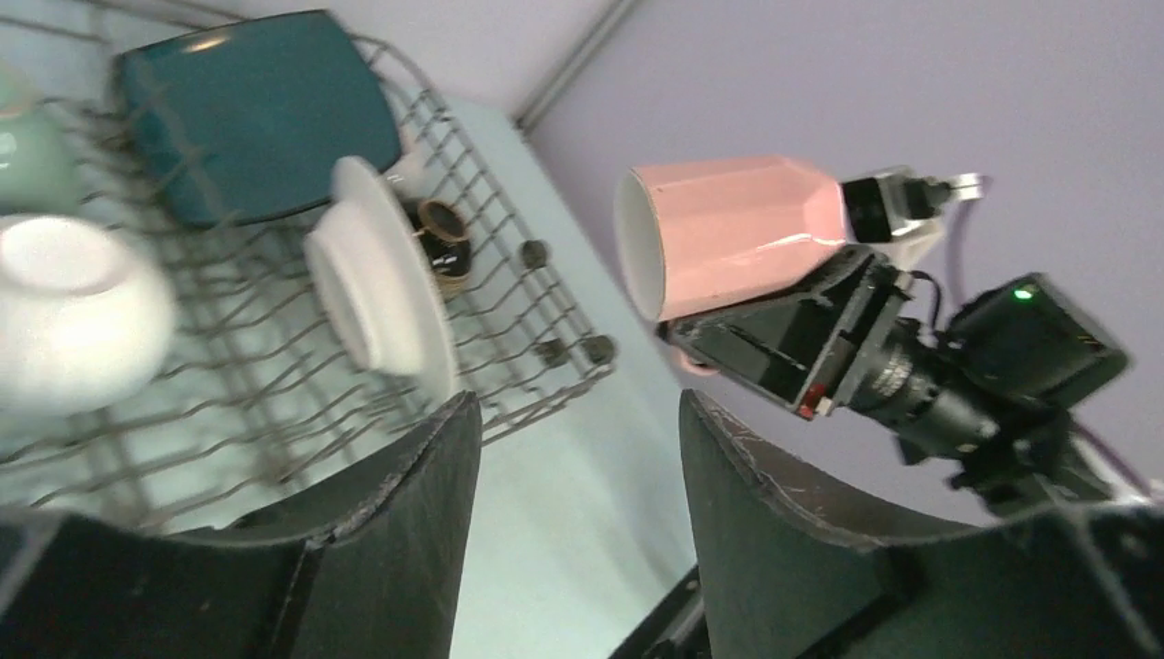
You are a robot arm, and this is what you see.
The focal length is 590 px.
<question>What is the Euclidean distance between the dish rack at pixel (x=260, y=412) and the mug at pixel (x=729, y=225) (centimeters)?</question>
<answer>Around 33.4 centimeters.</answer>
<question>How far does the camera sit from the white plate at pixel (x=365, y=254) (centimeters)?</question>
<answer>Around 35.7 centimeters.</answer>
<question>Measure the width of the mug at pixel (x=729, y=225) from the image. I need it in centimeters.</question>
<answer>Around 7.6 centimeters.</answer>
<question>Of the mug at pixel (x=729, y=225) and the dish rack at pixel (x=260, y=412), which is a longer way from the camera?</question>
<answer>The dish rack.</answer>
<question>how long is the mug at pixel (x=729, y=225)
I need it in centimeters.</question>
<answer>Around 12.1 centimeters.</answer>
